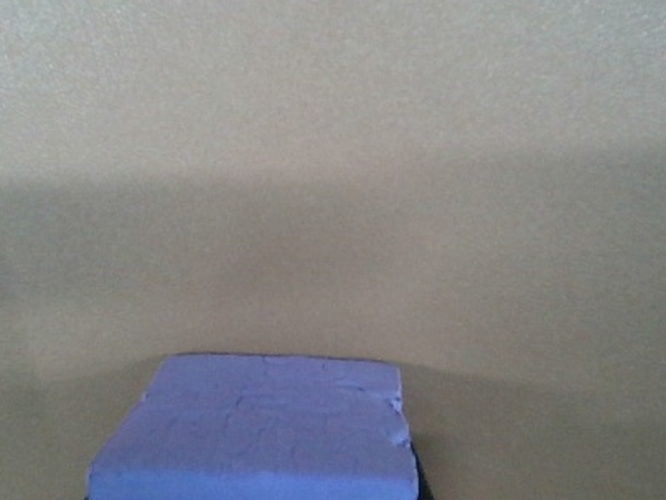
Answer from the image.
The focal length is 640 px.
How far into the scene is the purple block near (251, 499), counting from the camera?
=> 111 millimetres.
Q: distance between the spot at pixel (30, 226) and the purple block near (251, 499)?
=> 95 millimetres.
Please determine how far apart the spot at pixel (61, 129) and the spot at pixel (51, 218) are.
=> 23 millimetres.
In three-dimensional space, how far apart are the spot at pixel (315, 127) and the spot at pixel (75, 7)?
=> 64 millimetres.
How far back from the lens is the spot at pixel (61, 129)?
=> 155 millimetres.
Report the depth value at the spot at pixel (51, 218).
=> 161 millimetres.
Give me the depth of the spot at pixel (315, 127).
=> 153 millimetres.
